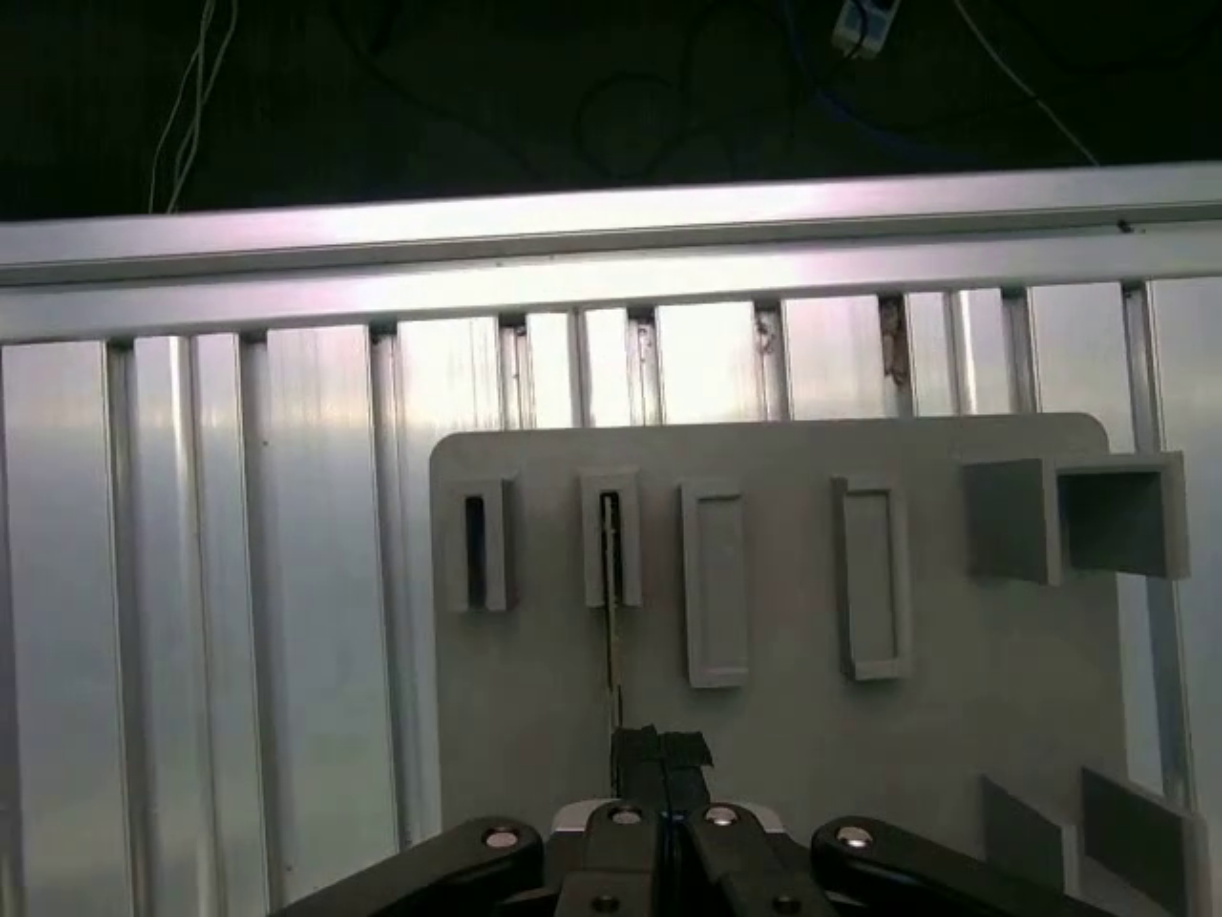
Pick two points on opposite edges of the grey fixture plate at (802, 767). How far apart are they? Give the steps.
True size: about 20.6 cm
Opposite edges: (438, 651), (1116, 630)
Size in the image = sqrt((1116 - 438)^2 + (651 - 630)^2) = 678 px
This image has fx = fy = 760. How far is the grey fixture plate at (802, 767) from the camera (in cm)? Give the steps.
Distance from the camera = focal length * true size / size in the image = 760 * 20.6 / 678 = 23.1 cm
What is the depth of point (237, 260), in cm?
23.3
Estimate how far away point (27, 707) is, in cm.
22.4
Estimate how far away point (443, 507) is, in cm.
20.3
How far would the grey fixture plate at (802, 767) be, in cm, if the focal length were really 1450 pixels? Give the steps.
Distance from the camera = focal length * true size / size in the image = 1450 * 20.6 / 678 = 44.1 cm
